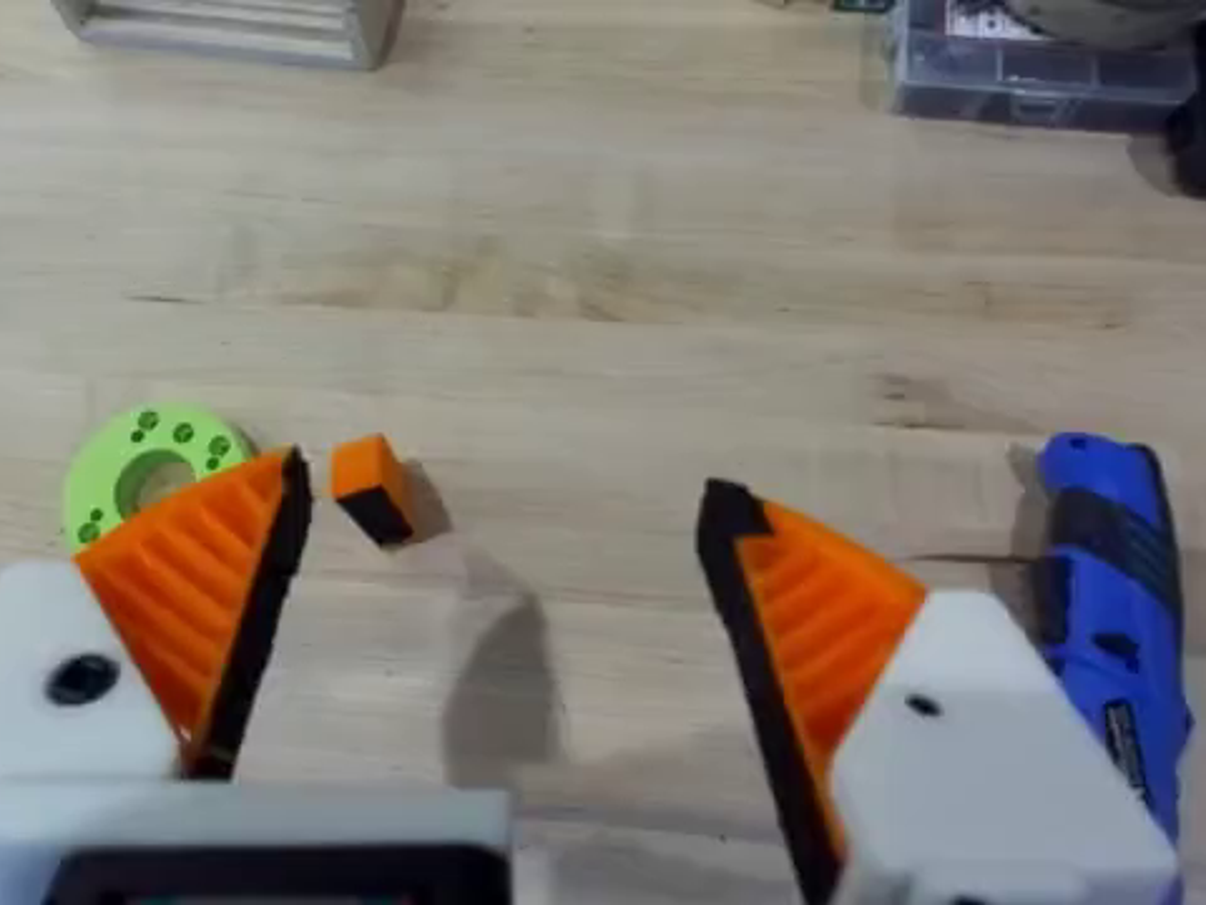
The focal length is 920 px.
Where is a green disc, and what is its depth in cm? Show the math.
Position in the image: (162, 441)
Edge pixels: (64, 501), (219, 418)
Span in the image = sqrt((219 - 64)**2 + (501 - 418)**2) = 176 px
True span ~ 7.9 cm
Depth = focal length * true span / span in the image = 920 * 7.9 / 176 = 41.3 cm
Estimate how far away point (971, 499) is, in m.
0.401
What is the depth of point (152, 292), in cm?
47.5
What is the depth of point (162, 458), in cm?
42.9
